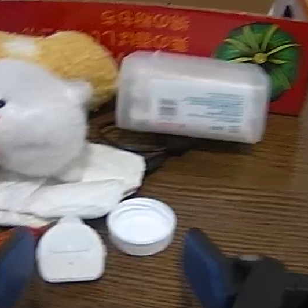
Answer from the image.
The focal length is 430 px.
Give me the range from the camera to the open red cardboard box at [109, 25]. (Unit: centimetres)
roughly 28.4 centimetres

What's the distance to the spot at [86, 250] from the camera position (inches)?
roughly 6.8 inches

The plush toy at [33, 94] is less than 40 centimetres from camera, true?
yes

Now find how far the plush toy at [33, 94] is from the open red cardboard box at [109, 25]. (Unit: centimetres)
roughly 11.4 centimetres

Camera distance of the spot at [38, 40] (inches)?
roughly 9.8 inches

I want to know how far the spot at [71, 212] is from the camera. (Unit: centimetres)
roughly 19.0 centimetres

